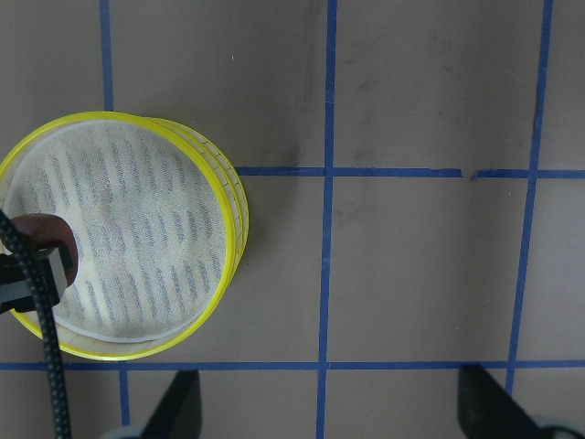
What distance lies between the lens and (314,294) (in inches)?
19.89

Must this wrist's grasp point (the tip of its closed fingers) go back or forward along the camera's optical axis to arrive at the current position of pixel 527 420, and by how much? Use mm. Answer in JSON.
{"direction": "back", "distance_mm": 49}

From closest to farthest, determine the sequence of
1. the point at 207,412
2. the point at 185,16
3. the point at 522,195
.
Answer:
the point at 185,16 → the point at 522,195 → the point at 207,412

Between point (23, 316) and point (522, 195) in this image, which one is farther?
point (522, 195)

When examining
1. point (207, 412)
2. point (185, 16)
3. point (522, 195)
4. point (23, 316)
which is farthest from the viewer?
point (207, 412)

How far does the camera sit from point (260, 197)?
1.587 feet

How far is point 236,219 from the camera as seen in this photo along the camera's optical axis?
1.266 ft

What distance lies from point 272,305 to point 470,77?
0.34m

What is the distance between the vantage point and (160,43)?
45.4 cm

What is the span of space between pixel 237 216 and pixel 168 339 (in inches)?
5.16

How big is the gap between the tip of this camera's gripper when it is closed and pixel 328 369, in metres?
0.39

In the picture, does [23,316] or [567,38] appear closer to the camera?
[23,316]

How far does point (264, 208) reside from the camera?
0.49 metres

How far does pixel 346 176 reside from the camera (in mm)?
482

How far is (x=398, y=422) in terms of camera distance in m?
0.54

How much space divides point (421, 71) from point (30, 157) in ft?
1.31

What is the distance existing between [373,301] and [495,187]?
195 millimetres

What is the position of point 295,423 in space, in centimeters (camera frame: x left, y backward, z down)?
(0.3, -53.3, 26.2)

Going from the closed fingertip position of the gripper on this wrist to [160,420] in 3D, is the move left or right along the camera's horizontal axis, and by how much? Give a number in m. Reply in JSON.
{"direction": "left", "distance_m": 0.048}

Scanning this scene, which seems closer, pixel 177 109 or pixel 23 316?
pixel 23 316

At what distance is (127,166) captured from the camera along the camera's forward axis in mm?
390

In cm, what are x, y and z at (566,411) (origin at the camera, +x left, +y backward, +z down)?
(-34.6, -54.1, 25.1)

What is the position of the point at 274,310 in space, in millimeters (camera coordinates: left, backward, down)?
(28, -507, 113)

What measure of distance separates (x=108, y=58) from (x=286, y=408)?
1.504 feet

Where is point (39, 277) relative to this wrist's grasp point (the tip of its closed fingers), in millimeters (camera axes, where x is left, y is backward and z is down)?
(161, -85, -25)

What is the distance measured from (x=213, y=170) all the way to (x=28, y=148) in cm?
15.7

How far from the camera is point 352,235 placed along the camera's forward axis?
1.622ft
